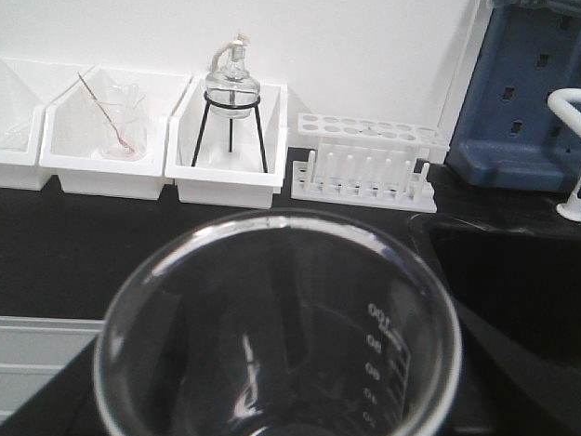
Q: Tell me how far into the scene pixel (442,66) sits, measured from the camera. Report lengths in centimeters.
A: roughly 75.3 cm
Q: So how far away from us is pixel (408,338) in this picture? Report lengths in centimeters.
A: roughly 10.4 cm
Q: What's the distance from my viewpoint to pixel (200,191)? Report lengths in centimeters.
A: roughly 63.4 cm
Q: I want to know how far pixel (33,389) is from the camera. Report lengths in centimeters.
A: roughly 39.7 cm
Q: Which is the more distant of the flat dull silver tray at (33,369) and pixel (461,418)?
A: the flat dull silver tray at (33,369)
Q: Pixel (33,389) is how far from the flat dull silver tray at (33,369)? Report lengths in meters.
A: roughly 0.019 m
